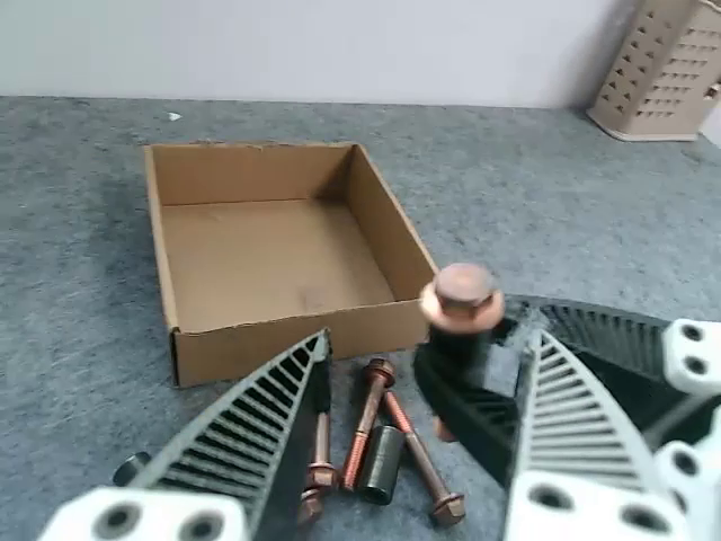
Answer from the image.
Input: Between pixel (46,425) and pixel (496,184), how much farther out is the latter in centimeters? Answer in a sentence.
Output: The distance from the camera to pixel (496,184) exceeds that to pixel (46,425) by 22.2 cm.
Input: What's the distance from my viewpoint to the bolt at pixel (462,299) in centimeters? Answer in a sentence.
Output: The depth of the bolt at pixel (462,299) is 12.1 cm.
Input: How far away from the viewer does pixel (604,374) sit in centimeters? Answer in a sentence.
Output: From the viewpoint of this photo, pixel (604,374) is 13.5 cm away.
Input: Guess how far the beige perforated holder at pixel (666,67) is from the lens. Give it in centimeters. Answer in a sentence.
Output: The camera sees the beige perforated holder at pixel (666,67) at a depth of 53.7 cm.
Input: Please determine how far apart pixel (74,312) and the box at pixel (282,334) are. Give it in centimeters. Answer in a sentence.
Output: The straight-line distance between pixel (74,312) and the box at pixel (282,334) is 12.6 cm.
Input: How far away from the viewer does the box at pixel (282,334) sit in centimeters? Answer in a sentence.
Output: The depth at the box at pixel (282,334) is 25.5 cm.
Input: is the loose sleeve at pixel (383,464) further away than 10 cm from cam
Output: yes
